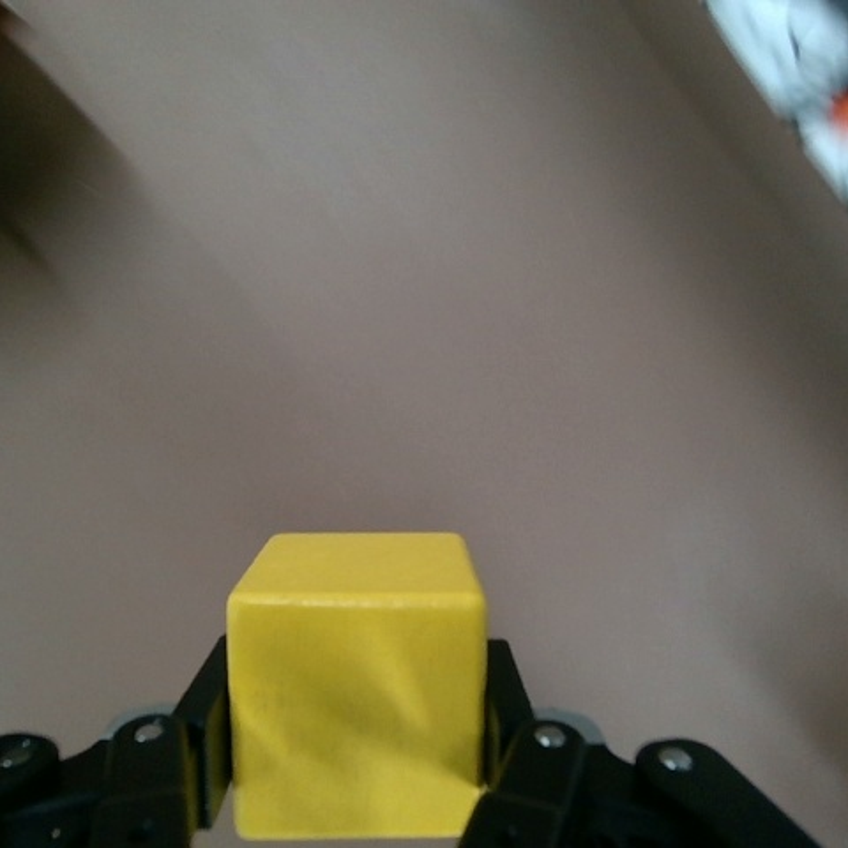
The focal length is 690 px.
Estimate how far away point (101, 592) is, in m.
0.502
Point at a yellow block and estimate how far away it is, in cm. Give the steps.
Position in the image: (357, 688)
Edge pixels: (229, 687), (485, 684)
Span in the image = sqrt((485 - 229)^2 + (687 - 684)^2) = 256 px
Actual span ≈ 5.0 cm
Depth = focal length * actual span / span in the image = 690 * 5.0 / 256 = 13.5 cm
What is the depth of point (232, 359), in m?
0.485
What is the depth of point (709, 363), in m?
0.489
